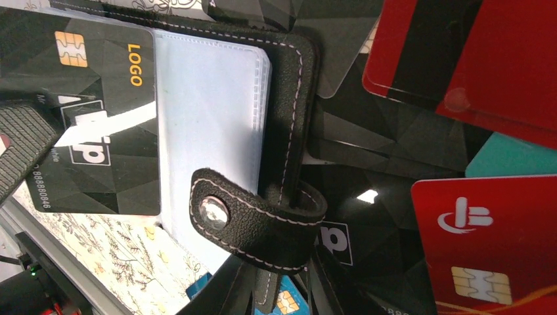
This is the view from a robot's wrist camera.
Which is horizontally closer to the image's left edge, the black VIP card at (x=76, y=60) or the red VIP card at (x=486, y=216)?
The black VIP card.

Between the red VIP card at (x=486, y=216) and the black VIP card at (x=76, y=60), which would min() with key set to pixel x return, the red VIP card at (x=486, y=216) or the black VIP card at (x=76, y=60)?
The black VIP card.

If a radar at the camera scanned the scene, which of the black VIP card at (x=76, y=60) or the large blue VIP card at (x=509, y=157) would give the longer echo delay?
The black VIP card.

